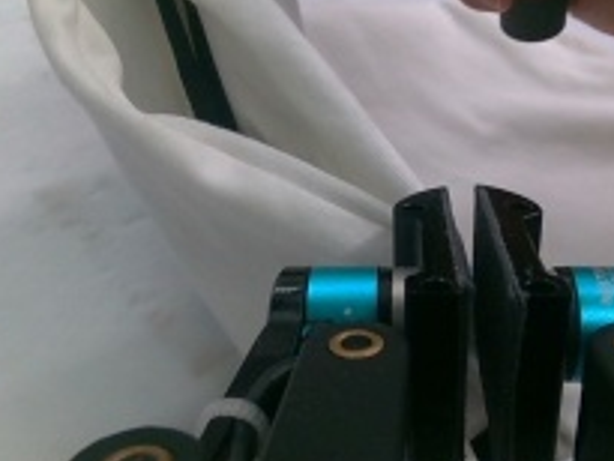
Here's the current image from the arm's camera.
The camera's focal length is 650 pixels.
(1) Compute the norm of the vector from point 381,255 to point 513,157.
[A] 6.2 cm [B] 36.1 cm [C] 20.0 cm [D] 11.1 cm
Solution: [C]
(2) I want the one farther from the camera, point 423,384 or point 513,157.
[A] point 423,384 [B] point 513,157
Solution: [B]
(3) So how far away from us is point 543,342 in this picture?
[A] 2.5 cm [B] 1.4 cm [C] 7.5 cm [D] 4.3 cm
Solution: [C]
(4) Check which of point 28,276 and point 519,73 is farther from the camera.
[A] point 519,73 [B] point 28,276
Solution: [A]
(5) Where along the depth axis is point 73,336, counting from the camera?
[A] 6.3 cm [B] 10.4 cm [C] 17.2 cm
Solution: [C]
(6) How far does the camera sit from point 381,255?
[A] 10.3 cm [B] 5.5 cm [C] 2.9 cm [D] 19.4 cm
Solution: [A]
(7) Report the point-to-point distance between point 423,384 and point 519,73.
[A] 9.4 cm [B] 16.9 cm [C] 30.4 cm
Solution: [C]
